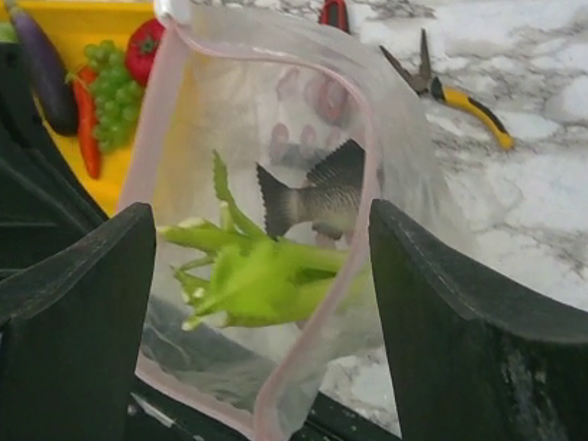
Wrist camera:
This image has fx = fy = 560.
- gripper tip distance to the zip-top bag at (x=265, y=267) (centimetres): 12.1
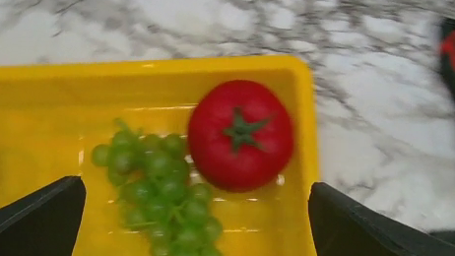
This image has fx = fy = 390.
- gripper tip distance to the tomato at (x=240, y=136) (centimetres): 11.7
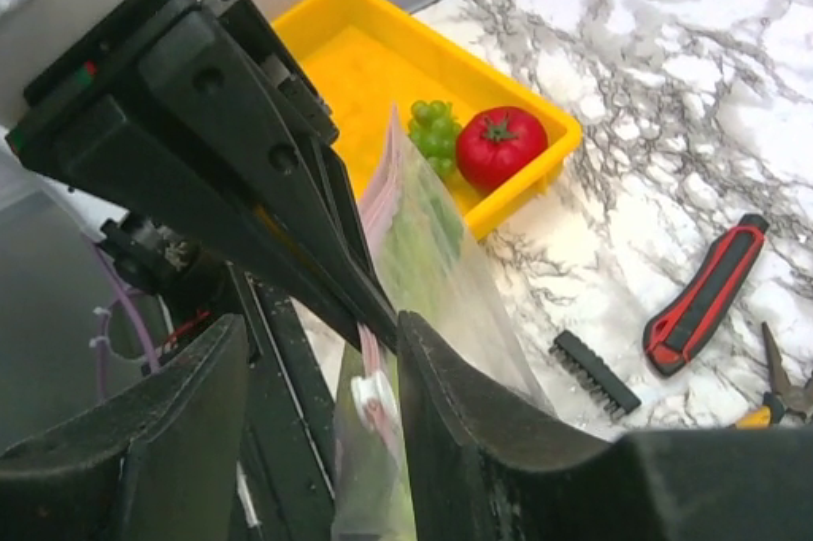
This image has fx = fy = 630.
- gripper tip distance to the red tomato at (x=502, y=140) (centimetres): 43.1
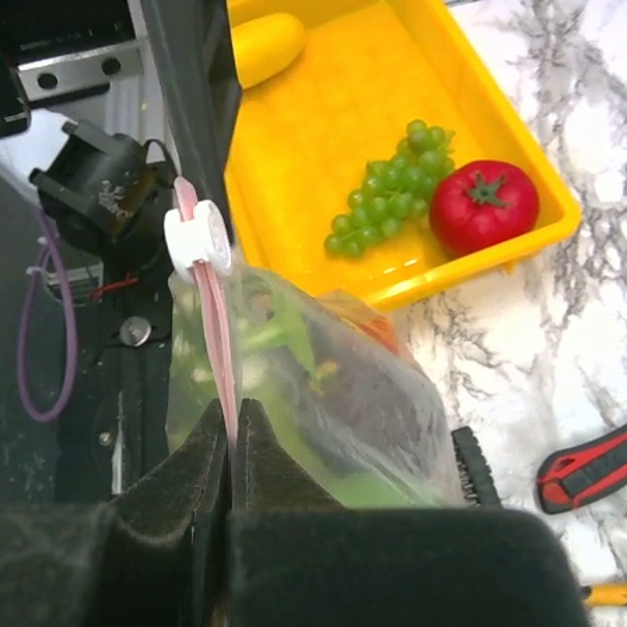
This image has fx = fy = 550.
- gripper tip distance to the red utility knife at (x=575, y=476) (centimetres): 33.3
